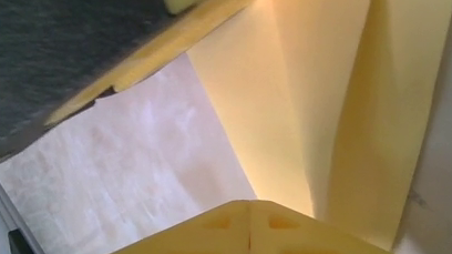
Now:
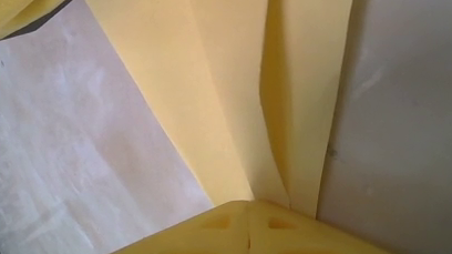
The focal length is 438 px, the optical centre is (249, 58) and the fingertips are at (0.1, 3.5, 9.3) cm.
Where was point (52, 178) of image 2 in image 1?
[124, 200]
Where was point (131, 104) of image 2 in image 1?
[219, 142]
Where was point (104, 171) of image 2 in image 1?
[183, 198]
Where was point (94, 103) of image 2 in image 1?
[181, 138]
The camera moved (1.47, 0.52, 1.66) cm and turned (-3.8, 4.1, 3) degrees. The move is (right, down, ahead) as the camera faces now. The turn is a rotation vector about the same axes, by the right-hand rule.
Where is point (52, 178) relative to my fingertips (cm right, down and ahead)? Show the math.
Match in image 1: (124, 200)
Lens distortion: small
With the camera's turn undone = (124, 200) rotated by (3.8, -4.1, -3) degrees = (99, 178)
Parallax in x = 99 − 52 = 47 px
Pixels from centre = 99 − 249 = -150 px
Depth = (focal length × move right − pixels from centre × move ahead) / parallax = (438 × 1.47 − (-150) × 1.66) / 47 = (643.86 − (-249)) / 47 = 892.86 / 47 = 19.0 cm
Right of the camera = (x − centre x) × depth / focal length = (52 − 249) × 19.0 / 438 = -8.5 cm
Down from the camera = (y − centre y) × depth / focal length = (178 − 58) × 19.0 / 438 = 5.2 cm
From the fingertips = (right, down, depth) − fingertips = (-8.5, 5.2, 19.0) − (0.1, 3.5, 9.3) = (-8.6, 1.7, 9.7) cm
Is that point where the fingertips would close? no
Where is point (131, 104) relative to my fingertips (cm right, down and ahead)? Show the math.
Match in image 1: (219, 142)
Lens distortion: small
With the camera's turn undone = (219, 142) rotated by (3.8, -4.1, -3) degrees = (191, 115)
Parallax in x = 191 − 131 = 60 px
Pixels from centre = 191 − 249 = -58 px
Depth = (focal length × move right − pixels from centre × move ahead) / parallax = (438 × 1.47 − (-58) × 1.66) / 60 = (643.86 − (-96.28)) / 60 = 740.14 / 60 = 12.3 cm
Right of the camera = (x − centre x) × depth / focal length = (131 − 249) × 12.3 / 438 = -3.3 cm
Down from the camera = (y − centre y) × depth / focal length = (104 − 58) × 12.3 / 438 = 1.3 cm
From the fingertips = (right, down, depth) − fingertips = (-3.3, 1.3, 12.3) − (0.1, 3.5, 9.3) = (-3.4, -2.2, 3.0) cm
Is that point where the fingertips would close? no
